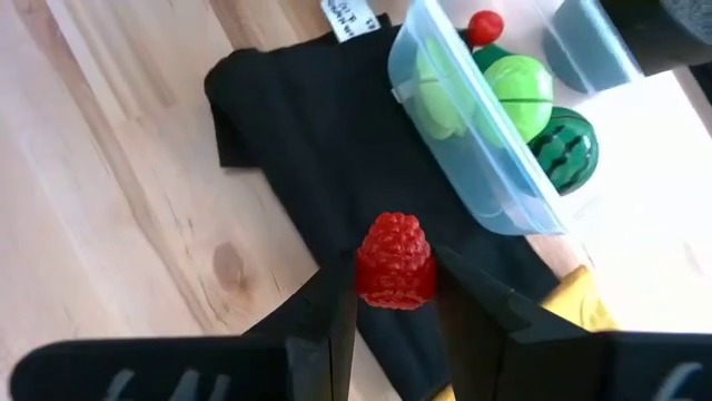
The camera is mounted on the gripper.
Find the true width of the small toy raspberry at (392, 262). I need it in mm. 21 mm
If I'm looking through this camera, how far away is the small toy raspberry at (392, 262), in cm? 9.6 cm
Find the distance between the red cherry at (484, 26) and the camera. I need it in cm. 25.8 cm
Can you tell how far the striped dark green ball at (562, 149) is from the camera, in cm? 22.3 cm
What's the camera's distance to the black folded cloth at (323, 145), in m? 0.226 m
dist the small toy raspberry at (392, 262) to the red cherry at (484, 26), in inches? 9.1 in
